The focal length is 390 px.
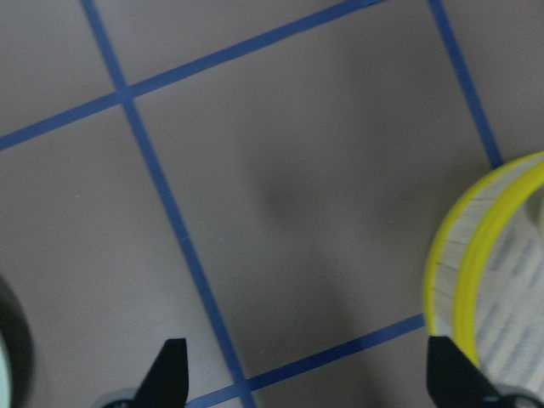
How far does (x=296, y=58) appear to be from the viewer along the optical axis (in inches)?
11.61

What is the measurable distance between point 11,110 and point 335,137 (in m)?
0.248

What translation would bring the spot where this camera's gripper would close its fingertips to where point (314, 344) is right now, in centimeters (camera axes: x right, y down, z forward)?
(1.7, 4.9, 13.7)

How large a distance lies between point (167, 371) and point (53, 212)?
0.752 ft

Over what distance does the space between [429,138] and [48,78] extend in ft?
0.959

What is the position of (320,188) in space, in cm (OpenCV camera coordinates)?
(3.3, -1.1, 29.6)

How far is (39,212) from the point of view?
0.984 ft

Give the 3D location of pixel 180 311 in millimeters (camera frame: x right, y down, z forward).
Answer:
(-72, 82, 299)

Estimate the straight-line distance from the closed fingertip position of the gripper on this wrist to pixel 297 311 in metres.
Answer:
0.139

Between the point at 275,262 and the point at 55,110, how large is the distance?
8.01 inches

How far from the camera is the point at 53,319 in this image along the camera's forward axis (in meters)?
0.300

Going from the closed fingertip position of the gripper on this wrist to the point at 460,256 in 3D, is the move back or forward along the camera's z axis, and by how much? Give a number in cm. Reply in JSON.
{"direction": "forward", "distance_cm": 9.0}

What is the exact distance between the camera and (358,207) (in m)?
0.296

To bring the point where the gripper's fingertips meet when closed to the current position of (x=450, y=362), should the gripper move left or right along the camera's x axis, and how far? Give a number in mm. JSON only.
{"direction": "right", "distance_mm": 45}

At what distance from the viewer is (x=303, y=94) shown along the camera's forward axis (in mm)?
295

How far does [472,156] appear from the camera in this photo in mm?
293

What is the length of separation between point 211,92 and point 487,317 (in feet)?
0.858

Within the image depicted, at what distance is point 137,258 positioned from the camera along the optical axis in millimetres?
299

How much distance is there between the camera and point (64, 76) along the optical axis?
298mm

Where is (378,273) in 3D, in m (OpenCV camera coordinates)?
(0.078, 0.053, 0.296)

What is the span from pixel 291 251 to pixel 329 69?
0.458 feet

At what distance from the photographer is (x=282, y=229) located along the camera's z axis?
297mm
